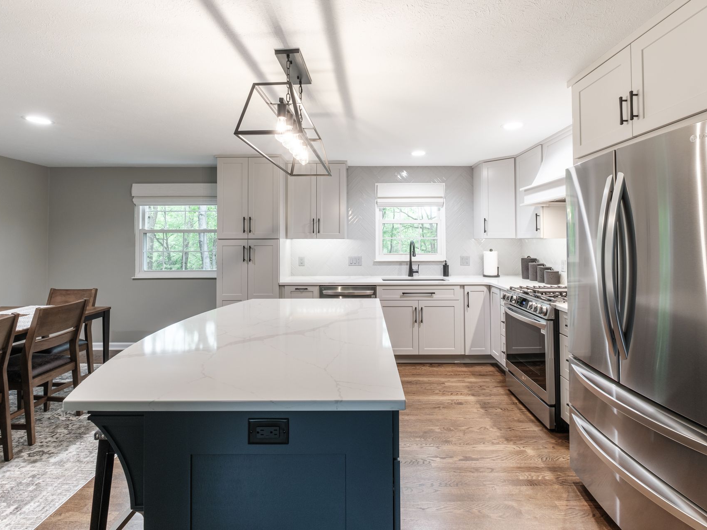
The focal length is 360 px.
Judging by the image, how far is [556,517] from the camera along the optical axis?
169cm

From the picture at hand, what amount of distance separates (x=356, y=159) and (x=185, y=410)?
3.66 metres

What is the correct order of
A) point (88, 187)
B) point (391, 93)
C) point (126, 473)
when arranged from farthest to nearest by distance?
point (88, 187), point (391, 93), point (126, 473)

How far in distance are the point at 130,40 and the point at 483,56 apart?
1.82 m

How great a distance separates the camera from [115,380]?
3.41ft

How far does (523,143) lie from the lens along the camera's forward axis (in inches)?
138

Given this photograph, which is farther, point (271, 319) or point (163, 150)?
point (163, 150)

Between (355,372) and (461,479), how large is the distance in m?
1.34

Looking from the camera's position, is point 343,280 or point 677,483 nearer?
point 677,483

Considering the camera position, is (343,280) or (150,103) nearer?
(150,103)

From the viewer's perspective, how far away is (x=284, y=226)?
420cm

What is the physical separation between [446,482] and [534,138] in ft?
9.80

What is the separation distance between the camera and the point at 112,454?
123cm

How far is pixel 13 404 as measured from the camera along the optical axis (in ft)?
9.73

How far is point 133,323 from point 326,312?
366cm

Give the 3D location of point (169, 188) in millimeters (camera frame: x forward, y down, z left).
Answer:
(4558, -955, 2304)

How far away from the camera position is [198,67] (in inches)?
81.9

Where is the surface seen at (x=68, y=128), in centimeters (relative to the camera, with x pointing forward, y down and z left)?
(316, -117, 245)

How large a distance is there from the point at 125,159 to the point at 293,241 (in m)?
2.12

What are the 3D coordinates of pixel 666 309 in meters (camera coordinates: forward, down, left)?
(1.29, 0.16, -1.13)

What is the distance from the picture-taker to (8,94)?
2.44 metres

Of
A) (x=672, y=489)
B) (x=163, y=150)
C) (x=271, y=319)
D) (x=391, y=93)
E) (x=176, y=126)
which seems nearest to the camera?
(x=672, y=489)

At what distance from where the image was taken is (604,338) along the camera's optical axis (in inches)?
64.5
